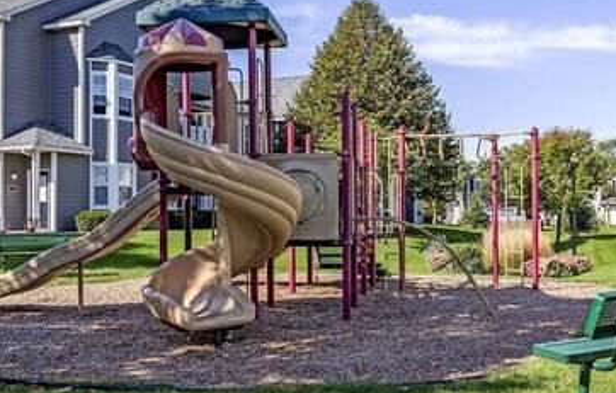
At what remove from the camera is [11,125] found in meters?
30.2

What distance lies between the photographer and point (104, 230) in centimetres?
1136

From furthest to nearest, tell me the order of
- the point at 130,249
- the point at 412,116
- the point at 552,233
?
the point at 412,116
the point at 552,233
the point at 130,249

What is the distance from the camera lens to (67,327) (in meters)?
10.1

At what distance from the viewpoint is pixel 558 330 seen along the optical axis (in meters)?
9.95

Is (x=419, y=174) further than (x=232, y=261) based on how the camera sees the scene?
Yes

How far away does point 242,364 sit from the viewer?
25.6 feet

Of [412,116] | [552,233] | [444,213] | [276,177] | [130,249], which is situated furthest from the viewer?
[444,213]

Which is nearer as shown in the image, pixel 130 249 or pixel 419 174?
pixel 130 249

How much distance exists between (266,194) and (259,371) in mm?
2004

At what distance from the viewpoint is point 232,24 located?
1152 centimetres

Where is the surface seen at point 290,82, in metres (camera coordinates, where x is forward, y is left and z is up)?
(58.66, 1.22, 7.79)

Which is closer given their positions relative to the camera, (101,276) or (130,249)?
(101,276)

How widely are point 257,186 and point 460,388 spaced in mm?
3074

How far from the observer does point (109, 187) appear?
3163 cm

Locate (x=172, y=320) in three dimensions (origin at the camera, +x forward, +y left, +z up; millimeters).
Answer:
(8579, 1350, -1240)

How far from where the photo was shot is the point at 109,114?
31336mm

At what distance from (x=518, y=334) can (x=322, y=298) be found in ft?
14.1

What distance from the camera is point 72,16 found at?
3162cm

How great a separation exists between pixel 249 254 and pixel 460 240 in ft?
75.1

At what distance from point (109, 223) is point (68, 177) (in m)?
19.9

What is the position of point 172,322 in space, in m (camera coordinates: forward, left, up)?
(8.59, 1.35, -1.26)

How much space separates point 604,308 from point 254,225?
165 inches
